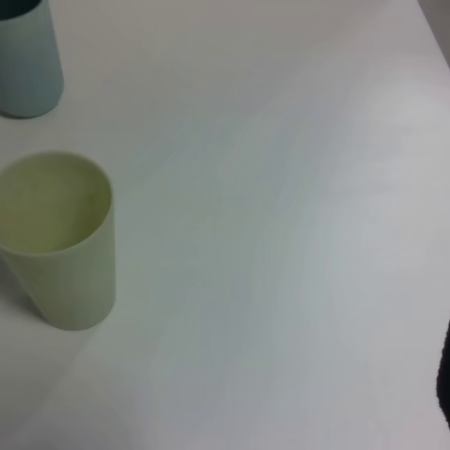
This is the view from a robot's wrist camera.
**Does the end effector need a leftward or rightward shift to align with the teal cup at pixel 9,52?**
Left

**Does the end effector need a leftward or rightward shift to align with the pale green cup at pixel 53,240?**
Left

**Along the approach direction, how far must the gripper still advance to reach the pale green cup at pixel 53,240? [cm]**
25.6 cm

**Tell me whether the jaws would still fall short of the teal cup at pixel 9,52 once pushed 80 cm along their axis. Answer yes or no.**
No

